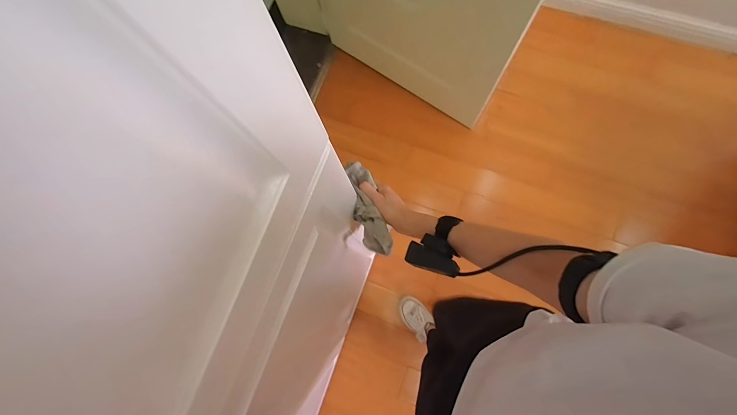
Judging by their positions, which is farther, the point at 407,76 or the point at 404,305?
the point at 407,76

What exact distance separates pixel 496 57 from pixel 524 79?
0.52 metres

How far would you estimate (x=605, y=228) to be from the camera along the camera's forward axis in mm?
1375

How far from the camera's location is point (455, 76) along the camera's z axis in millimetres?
1279

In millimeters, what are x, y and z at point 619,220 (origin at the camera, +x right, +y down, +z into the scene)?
(1107, 57, 1402)

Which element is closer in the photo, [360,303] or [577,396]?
[577,396]

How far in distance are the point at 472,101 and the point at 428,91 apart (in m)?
0.21

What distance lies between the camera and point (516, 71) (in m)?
1.51

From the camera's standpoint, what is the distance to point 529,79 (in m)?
1.53

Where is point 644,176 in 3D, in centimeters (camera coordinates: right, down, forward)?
(126.6, -14.3, 145.7)

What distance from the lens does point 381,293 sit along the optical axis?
1377 millimetres

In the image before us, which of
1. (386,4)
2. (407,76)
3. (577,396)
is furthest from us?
(407,76)

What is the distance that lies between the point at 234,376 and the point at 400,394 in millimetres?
1201

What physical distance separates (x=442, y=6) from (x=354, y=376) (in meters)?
1.43

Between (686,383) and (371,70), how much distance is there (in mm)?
1593

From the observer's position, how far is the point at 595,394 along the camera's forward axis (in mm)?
184

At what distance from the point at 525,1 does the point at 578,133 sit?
881 millimetres

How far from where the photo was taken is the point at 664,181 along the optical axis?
1.45 meters

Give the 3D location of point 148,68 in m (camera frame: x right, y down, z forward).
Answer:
(-0.077, -0.049, 0.111)

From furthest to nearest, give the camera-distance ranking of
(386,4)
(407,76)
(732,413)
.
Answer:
(407,76)
(386,4)
(732,413)

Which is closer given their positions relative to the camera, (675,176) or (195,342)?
(195,342)

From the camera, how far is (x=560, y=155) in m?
1.49

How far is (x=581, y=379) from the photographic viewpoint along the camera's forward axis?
0.644 ft
